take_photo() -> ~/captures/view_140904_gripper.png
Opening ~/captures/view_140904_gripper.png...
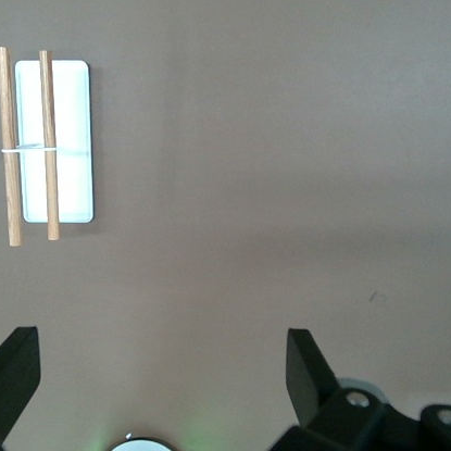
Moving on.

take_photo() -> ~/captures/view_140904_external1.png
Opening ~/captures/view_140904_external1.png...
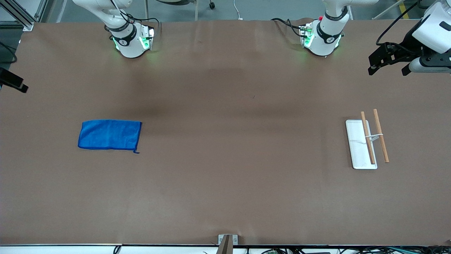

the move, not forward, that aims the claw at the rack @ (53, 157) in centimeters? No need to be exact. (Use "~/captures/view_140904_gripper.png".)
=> left: 17, up: 8
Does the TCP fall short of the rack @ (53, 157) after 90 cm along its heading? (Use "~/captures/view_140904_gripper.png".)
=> no
